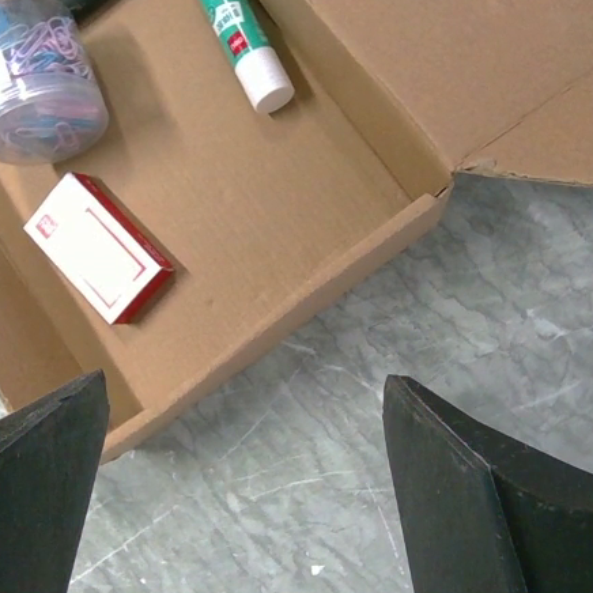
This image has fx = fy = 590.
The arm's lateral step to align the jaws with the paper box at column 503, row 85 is 8.3 cm to the right.
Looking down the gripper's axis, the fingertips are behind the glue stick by 16.7 cm.
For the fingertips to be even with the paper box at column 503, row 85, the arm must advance 10.1 cm.
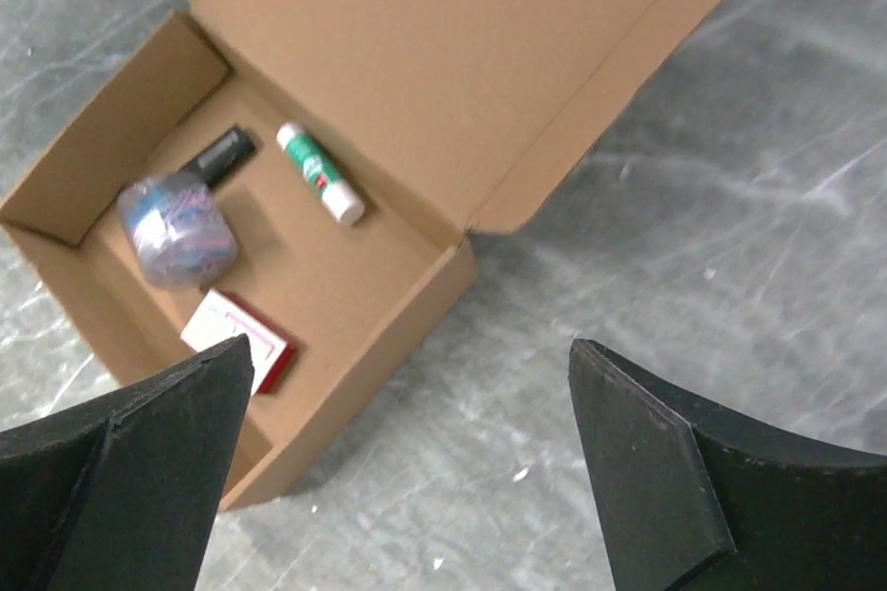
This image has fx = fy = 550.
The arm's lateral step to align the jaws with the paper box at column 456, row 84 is 1.8 cm to the right.
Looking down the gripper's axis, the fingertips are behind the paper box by 18.8 cm.
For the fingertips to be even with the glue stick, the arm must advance 18.1 cm.
